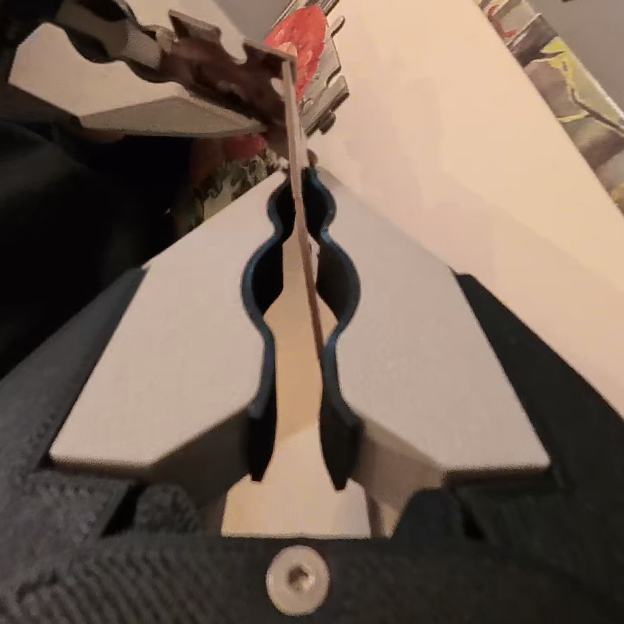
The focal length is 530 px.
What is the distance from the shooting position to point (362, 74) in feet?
0.703

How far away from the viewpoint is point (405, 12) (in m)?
0.201

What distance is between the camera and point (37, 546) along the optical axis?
6.1 centimetres

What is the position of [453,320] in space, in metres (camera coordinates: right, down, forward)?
(0.023, 0.000, 0.086)

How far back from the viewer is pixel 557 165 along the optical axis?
0.135 meters

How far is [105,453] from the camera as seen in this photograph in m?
0.069

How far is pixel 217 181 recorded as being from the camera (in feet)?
1.013

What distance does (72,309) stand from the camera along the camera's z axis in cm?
30.6

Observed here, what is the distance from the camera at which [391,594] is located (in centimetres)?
5.5

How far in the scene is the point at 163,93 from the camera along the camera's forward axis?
0.144 m
